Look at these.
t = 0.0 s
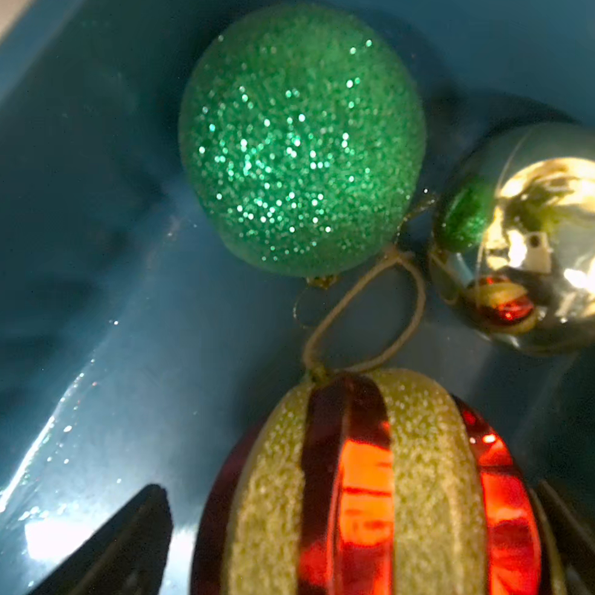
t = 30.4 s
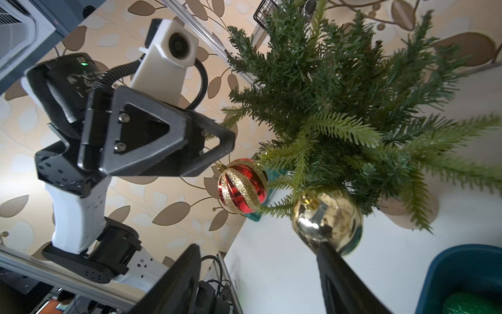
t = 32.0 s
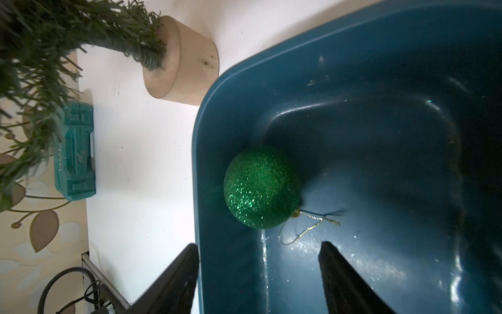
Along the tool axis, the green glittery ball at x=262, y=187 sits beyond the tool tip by one inch.
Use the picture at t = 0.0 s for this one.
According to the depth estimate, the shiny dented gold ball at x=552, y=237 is four inches from the camera.
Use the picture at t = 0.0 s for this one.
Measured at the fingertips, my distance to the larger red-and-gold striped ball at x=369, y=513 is one inch.
